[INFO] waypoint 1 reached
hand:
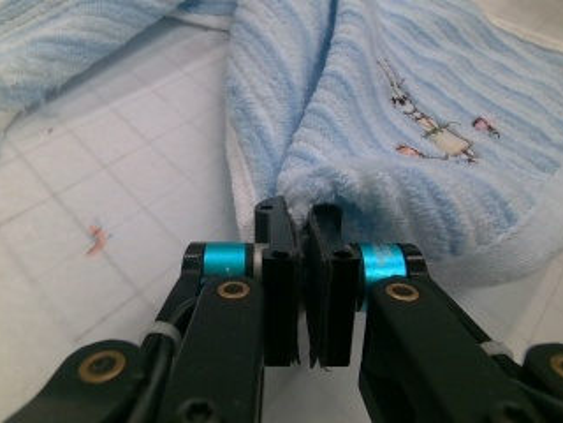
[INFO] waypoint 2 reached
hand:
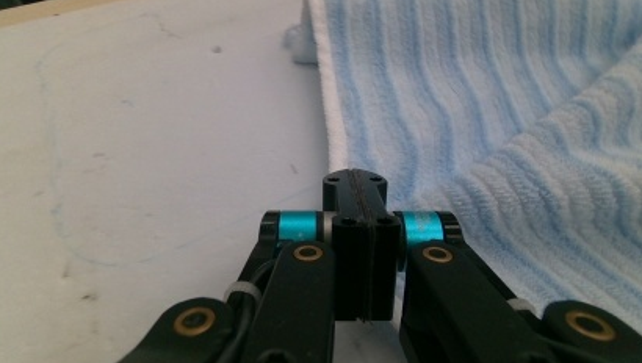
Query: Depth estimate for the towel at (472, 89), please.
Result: 0.168 metres.
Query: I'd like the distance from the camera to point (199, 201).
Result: 0.132 metres.
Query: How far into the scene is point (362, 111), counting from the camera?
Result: 0.155 metres.
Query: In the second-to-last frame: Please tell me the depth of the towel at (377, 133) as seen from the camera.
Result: 0.159 metres.
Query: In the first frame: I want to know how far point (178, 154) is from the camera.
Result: 0.145 metres.
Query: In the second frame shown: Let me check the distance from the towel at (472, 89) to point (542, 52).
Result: 0.052 metres.
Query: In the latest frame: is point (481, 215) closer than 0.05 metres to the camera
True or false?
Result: False.
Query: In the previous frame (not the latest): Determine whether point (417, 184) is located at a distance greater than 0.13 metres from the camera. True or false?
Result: False.
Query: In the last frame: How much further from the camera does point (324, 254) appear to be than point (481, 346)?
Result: 0.022 metres.
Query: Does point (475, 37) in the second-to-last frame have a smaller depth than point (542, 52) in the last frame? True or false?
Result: False.
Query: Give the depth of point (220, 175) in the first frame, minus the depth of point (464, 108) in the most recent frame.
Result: -0.021 metres.
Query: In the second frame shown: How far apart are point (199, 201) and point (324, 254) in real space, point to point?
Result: 0.078 metres.
